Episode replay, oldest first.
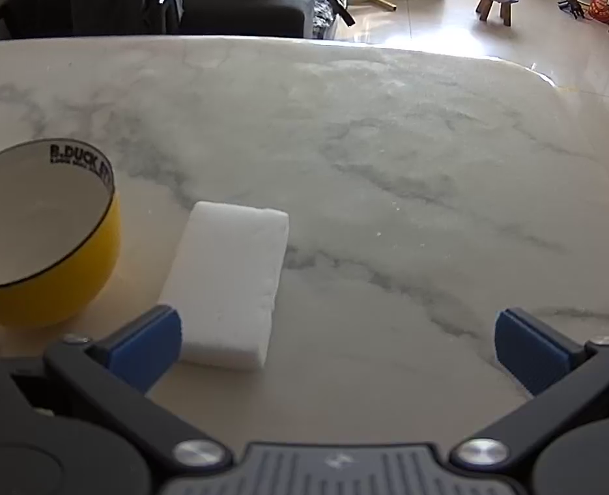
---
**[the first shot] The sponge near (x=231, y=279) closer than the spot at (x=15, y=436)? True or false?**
False.

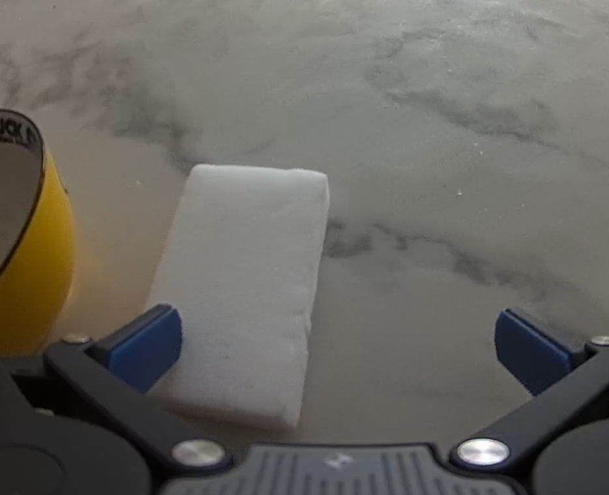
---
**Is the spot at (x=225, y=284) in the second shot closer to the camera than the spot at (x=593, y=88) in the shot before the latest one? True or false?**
True.

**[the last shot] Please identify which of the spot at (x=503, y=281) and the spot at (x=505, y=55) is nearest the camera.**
spot at (x=503, y=281)

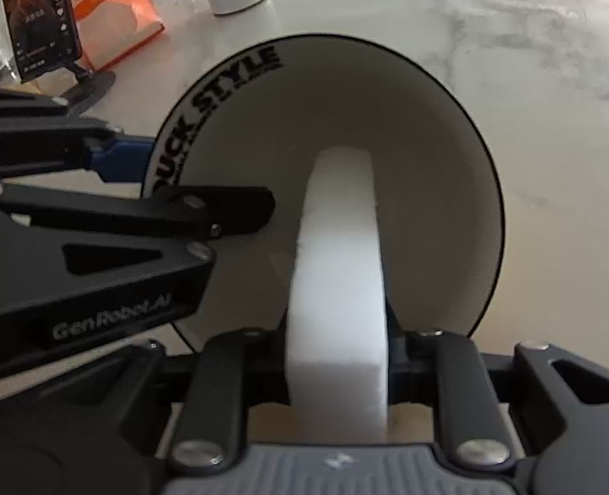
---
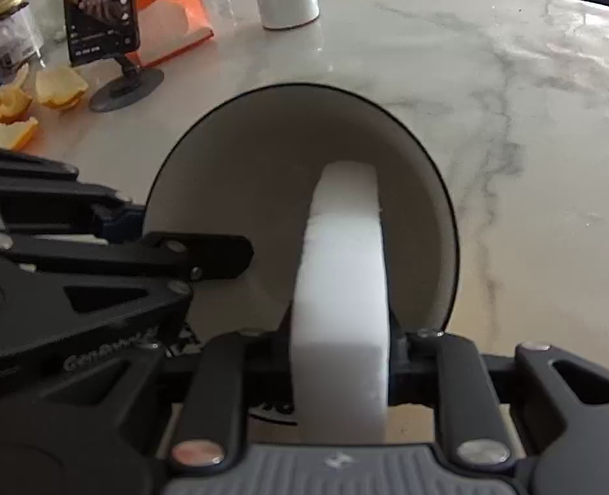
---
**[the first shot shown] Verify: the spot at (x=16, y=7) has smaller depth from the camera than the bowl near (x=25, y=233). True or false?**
False.

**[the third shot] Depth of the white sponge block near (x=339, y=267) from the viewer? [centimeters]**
9.9

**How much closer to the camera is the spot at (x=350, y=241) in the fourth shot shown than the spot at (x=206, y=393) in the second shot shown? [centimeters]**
4.6

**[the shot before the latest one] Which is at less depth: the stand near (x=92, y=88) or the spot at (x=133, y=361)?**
spot at (x=133, y=361)

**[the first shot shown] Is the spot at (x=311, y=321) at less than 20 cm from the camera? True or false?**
False.

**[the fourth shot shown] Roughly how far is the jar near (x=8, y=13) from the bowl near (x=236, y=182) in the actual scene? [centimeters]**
63.5

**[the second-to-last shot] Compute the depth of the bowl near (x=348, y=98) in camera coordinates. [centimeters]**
13.4

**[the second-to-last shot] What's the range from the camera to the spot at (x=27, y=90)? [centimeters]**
43.7

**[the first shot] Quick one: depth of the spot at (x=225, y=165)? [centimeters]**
35.9

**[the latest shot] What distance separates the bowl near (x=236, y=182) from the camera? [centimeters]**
18.0

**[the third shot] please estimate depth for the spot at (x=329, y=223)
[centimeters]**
11.1

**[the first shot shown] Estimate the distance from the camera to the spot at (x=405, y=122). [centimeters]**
40.2

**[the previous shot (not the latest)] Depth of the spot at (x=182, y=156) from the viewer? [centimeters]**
14.7

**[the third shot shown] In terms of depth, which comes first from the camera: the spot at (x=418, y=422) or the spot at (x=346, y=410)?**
spot at (x=346, y=410)

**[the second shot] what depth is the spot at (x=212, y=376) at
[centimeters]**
15.2

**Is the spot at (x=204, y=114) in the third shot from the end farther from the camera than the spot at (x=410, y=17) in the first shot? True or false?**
False.

